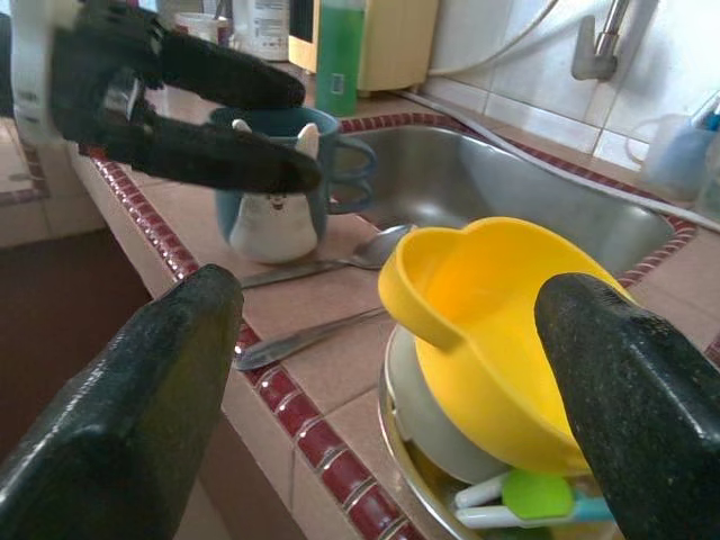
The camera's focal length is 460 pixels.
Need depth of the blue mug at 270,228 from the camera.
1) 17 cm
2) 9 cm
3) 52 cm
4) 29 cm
4) 29 cm
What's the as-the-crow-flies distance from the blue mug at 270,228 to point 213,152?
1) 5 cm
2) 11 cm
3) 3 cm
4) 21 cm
2) 11 cm
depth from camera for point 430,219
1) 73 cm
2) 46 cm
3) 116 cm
1) 73 cm
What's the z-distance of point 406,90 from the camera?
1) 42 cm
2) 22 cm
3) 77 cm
3) 77 cm
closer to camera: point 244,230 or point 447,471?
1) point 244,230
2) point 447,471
2) point 447,471
